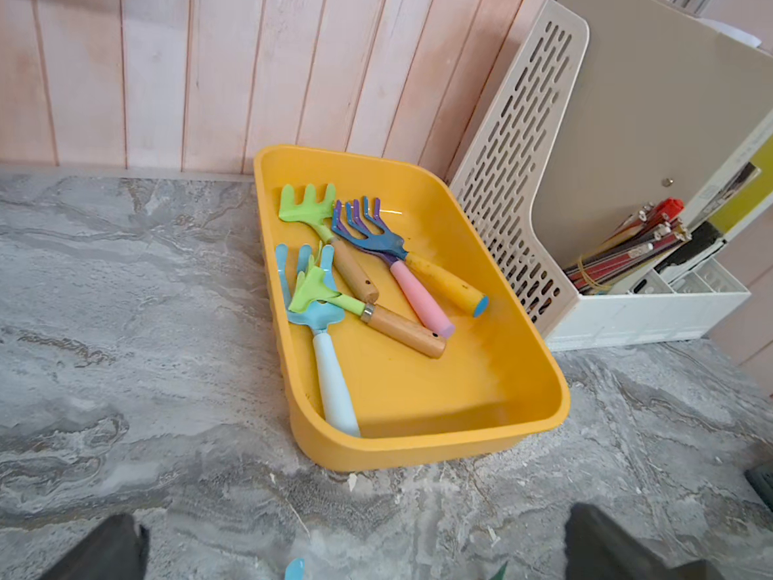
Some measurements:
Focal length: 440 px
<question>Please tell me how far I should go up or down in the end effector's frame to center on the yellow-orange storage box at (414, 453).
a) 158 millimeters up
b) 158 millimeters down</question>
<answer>b</answer>
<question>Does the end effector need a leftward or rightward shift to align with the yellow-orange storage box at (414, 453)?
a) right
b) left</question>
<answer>a</answer>
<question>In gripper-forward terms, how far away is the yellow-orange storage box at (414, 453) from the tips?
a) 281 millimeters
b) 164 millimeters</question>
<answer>b</answer>
